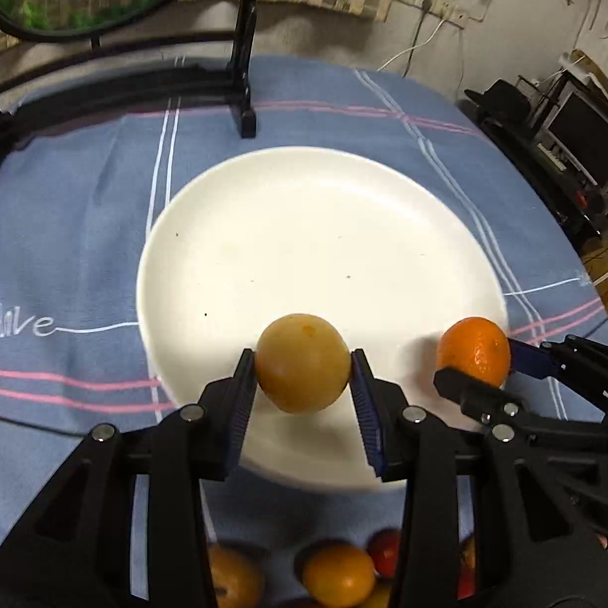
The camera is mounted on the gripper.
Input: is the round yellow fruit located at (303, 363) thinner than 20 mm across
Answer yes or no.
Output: No
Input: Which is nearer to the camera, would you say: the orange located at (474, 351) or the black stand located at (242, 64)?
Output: orange
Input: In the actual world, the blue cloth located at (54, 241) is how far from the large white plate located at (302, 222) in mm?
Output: 206
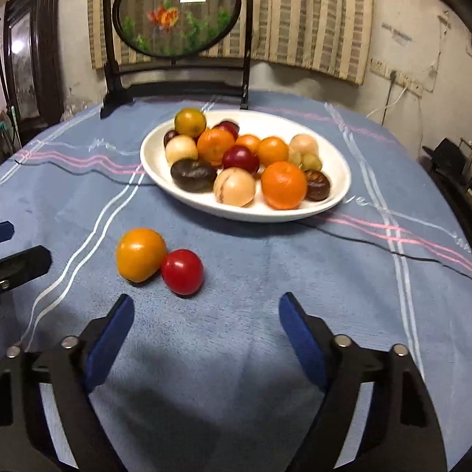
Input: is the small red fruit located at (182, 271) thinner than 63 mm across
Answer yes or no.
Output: Yes
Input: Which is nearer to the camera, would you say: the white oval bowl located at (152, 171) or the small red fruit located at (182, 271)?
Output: small red fruit
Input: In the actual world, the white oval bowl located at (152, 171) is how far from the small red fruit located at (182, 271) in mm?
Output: 117
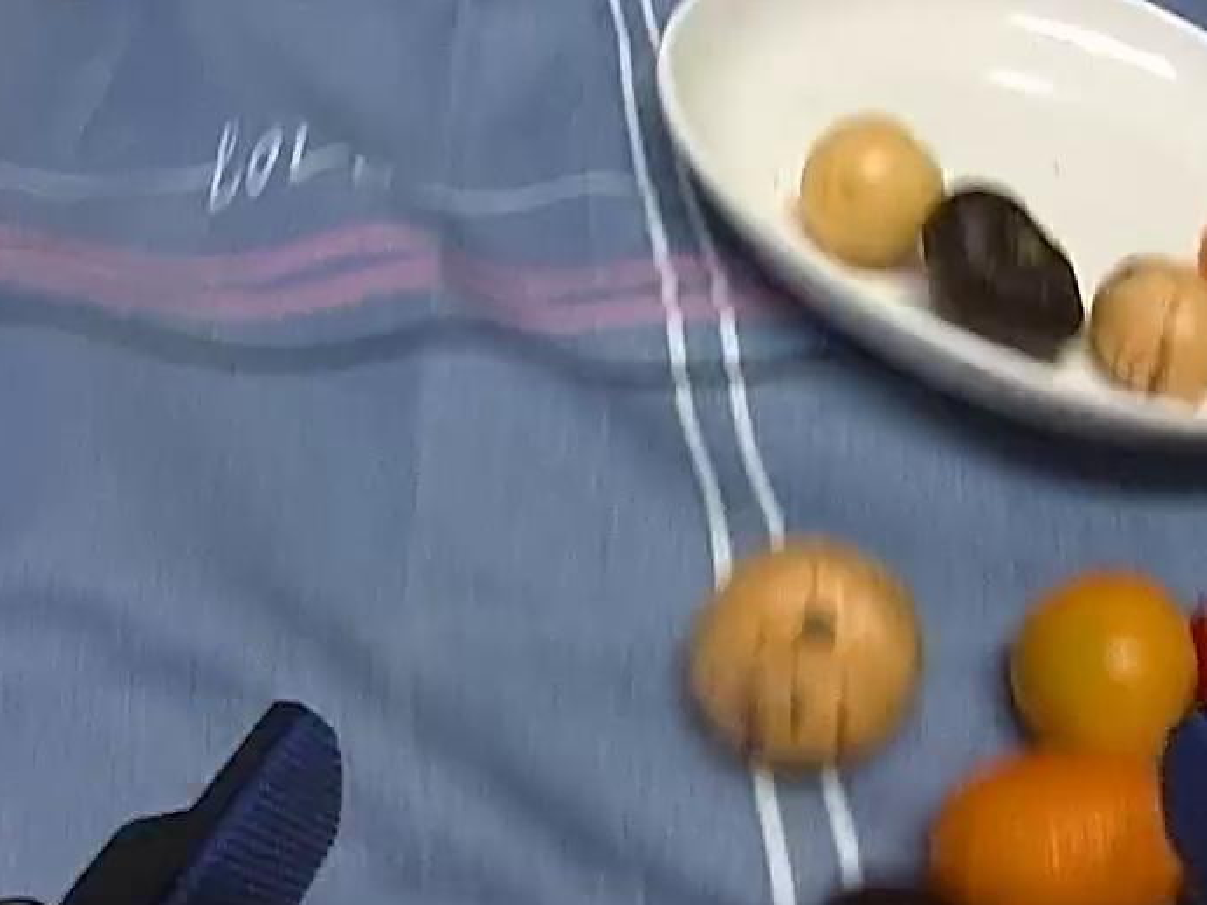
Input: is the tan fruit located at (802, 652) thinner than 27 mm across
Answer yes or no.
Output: No
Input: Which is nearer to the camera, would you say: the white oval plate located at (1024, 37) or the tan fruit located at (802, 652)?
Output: tan fruit
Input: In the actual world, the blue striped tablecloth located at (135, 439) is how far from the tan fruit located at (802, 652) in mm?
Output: 159
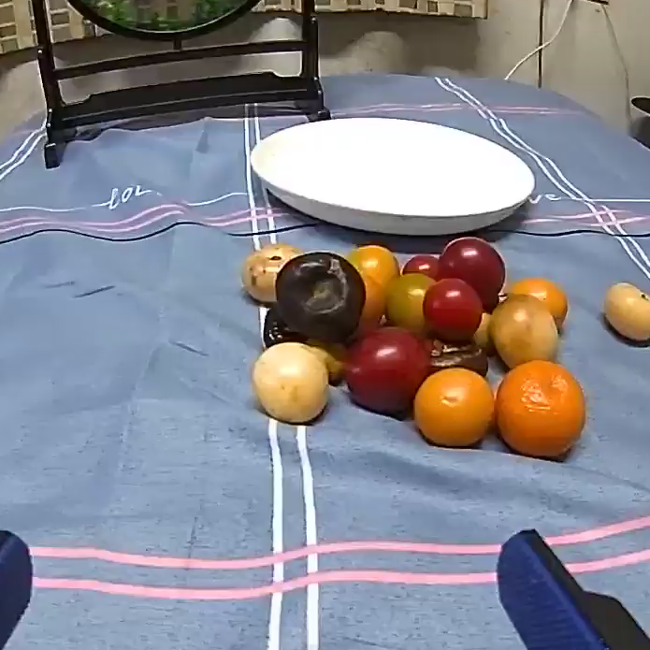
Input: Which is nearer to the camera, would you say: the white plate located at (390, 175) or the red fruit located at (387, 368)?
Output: red fruit
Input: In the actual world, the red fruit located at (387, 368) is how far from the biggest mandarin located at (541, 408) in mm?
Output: 75
